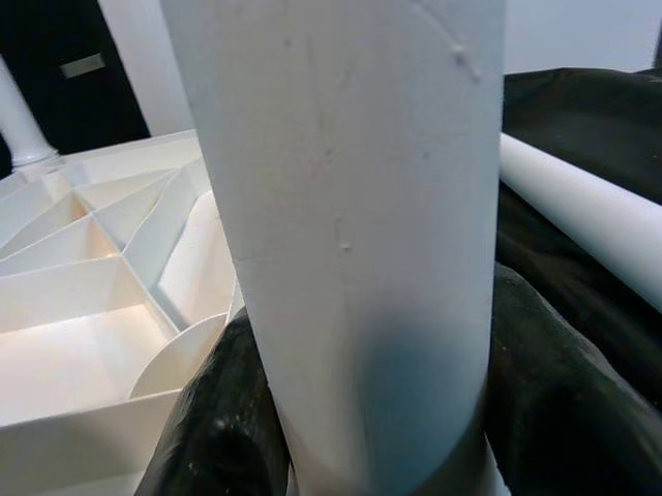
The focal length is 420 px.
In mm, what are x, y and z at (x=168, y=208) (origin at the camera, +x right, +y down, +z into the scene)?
(-127, -27, 325)

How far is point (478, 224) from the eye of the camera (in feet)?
0.18

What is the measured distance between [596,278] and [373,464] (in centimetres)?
19.6

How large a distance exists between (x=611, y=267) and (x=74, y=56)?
0.92m

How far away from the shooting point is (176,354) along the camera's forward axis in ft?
0.53

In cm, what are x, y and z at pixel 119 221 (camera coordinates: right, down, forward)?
(-16.0, -1.6, 31.4)

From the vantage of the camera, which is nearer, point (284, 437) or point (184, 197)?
point (284, 437)

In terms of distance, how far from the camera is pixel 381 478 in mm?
61

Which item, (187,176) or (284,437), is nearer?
(284,437)

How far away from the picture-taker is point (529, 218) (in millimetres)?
278

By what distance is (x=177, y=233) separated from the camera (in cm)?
30.2

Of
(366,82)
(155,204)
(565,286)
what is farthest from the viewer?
(155,204)

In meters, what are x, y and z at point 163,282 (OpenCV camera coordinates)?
(-0.096, 0.023, 0.240)

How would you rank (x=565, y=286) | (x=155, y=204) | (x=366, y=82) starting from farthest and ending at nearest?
(x=155, y=204) → (x=565, y=286) → (x=366, y=82)

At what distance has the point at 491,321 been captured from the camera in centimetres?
6.4

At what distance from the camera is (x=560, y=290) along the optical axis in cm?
20.6

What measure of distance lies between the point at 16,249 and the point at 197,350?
0.21 meters

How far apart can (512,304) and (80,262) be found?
0.25 m

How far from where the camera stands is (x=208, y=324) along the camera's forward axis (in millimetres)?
175

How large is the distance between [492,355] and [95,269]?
0.24m

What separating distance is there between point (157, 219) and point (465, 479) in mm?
283

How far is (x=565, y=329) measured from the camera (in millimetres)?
60
